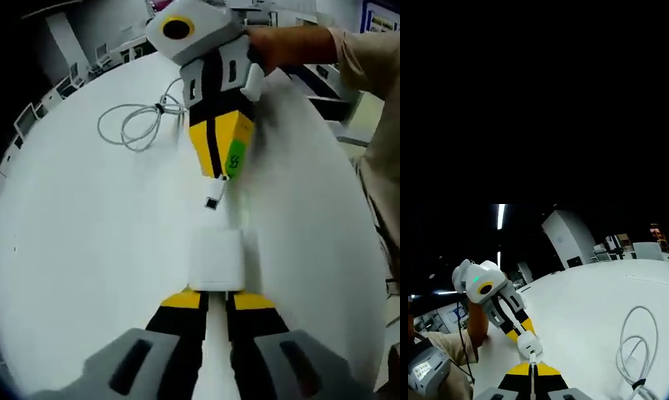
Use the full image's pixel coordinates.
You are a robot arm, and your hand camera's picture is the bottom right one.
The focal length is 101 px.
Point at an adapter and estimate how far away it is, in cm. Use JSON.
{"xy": [529, 344], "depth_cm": 15.8}
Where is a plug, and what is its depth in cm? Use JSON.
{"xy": [532, 359], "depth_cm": 13.2}
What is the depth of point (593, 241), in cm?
204.7
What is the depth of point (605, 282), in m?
0.303
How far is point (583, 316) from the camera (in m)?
0.208
